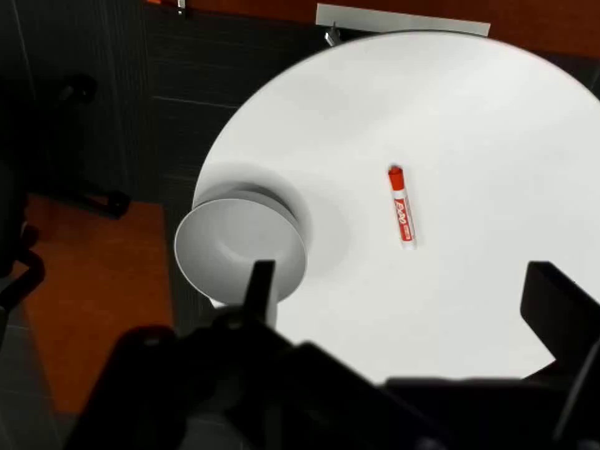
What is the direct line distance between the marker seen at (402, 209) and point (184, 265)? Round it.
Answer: Approx. 1 foot
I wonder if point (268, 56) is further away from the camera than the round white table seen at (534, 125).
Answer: Yes
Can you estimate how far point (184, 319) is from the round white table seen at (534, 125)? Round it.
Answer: Approx. 5 feet
